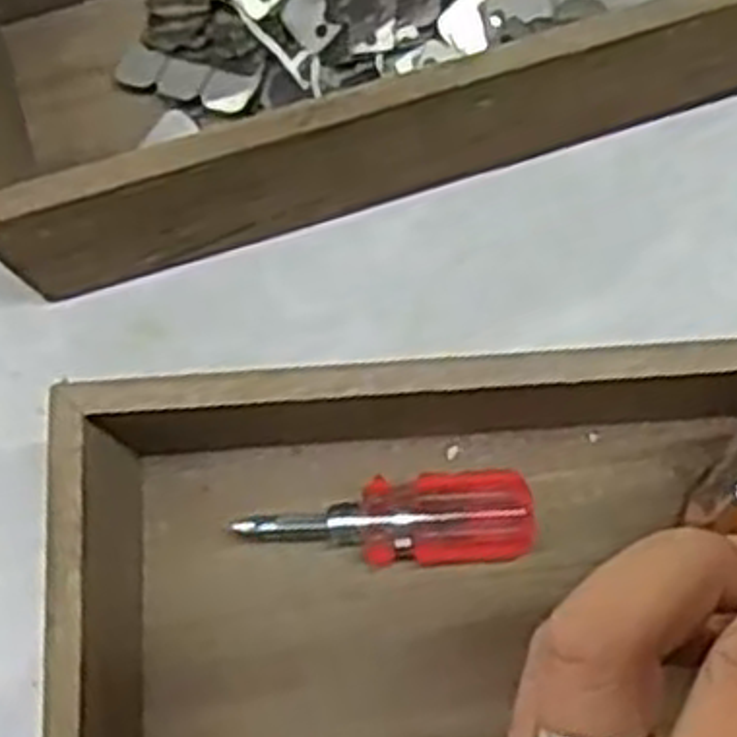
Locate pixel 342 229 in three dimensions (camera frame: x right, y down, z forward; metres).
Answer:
(-0.008, -0.043, 0.400)

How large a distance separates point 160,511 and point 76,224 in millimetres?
82

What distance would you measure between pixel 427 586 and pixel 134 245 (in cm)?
12.5

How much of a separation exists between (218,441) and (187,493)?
0.055 ft

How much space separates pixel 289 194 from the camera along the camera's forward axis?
35.8 centimetres

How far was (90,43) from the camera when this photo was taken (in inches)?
16.13

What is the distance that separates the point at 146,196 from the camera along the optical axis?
0.340 m

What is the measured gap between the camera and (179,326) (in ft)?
1.276

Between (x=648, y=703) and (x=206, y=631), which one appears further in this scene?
(x=206, y=631)

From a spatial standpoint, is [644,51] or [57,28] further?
[57,28]

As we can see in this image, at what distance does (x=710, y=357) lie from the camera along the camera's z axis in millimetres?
306

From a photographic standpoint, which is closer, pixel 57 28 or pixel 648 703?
pixel 648 703

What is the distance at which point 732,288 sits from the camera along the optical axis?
1.228 ft

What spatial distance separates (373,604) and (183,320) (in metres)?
0.102

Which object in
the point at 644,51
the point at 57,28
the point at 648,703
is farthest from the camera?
the point at 57,28

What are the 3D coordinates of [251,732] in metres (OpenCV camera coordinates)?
(-0.031, 0.097, 0.352)

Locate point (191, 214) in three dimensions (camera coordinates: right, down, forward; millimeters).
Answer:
(-48, -42, 354)

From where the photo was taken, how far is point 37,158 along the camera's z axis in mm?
401

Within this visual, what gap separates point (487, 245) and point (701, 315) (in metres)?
0.066

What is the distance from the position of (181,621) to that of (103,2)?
0.194 meters

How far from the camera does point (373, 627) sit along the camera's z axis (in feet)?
1.171

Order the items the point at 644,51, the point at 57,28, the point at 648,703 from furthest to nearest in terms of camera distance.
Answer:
the point at 57,28, the point at 644,51, the point at 648,703

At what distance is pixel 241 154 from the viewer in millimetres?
336
